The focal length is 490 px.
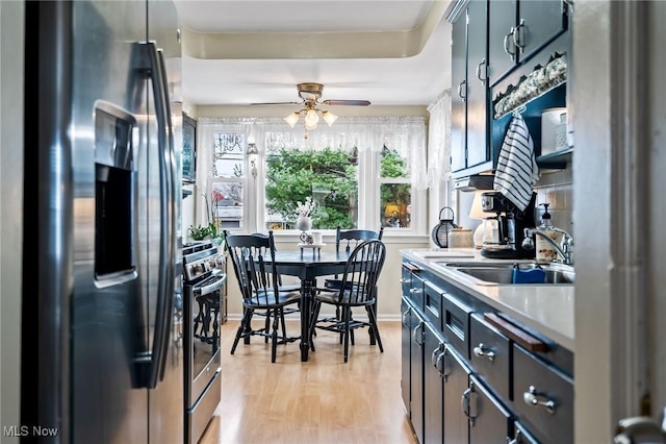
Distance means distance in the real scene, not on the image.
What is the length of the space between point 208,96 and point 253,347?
2509 mm

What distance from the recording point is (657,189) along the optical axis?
1.80 feet

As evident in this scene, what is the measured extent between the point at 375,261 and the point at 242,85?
6.59ft

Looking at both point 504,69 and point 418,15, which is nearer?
point 504,69

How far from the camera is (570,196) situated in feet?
7.25

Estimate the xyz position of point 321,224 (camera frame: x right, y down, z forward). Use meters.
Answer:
(-0.13, 0.03, 5.50)

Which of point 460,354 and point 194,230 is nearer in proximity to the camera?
point 460,354

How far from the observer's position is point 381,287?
536 centimetres

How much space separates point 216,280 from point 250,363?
1.41m

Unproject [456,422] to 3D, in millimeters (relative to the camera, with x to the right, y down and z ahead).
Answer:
(420, 683, 1677)

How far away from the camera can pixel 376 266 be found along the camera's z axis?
399cm

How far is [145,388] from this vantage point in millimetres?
1327

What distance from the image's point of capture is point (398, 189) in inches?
215

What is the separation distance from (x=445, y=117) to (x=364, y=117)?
109cm

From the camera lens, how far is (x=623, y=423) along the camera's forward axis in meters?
0.54

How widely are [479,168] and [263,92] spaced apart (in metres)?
2.84

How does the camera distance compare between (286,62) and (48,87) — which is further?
(286,62)

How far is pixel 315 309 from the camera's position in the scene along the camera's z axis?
408 centimetres

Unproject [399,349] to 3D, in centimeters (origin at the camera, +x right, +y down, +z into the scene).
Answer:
(57, 110, 423)

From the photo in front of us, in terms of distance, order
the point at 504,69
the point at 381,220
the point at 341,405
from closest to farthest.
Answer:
the point at 504,69 → the point at 341,405 → the point at 381,220

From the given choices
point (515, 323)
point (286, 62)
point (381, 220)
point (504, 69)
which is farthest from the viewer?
point (381, 220)

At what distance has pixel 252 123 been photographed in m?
5.41

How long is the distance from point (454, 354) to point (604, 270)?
119 cm
